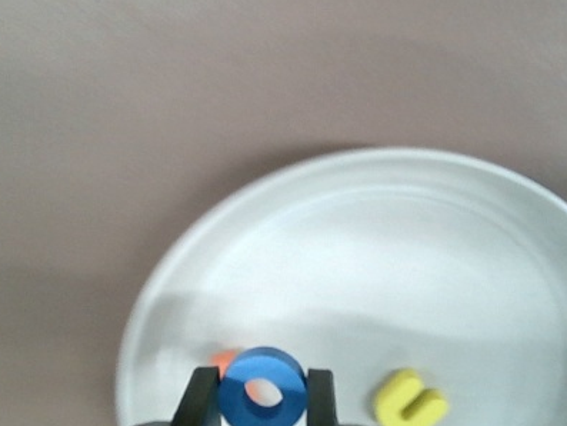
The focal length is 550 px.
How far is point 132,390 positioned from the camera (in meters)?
0.21

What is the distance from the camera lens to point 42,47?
8.05 inches

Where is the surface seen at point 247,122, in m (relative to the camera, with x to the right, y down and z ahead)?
(-0.013, -0.034, 0.208)

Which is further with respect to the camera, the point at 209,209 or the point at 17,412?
the point at 17,412

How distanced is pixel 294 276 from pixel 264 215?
30 mm

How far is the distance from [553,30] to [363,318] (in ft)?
0.42

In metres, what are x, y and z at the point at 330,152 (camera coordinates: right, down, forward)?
(0.018, -0.023, 0.209)

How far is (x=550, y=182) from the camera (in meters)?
0.21

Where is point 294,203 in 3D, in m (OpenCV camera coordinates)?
(0.004, -0.003, 0.202)

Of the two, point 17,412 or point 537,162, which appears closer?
point 537,162

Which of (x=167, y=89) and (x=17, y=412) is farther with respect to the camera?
(x=17, y=412)

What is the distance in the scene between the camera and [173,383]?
0.22 meters

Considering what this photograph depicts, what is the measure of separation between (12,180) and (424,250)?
0.532 feet

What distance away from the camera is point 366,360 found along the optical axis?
0.23 m

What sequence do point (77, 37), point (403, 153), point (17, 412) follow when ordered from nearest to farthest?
point (403, 153), point (77, 37), point (17, 412)

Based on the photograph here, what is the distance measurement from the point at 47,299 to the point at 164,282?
64mm

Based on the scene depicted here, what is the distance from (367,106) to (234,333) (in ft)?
0.34

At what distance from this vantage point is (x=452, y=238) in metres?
0.21

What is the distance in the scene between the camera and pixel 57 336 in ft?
0.76

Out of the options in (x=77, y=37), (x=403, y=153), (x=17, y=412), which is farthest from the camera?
(x=17, y=412)

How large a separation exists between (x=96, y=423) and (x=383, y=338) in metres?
0.13

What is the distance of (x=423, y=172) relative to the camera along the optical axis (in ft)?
0.63

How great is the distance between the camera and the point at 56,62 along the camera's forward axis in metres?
0.20
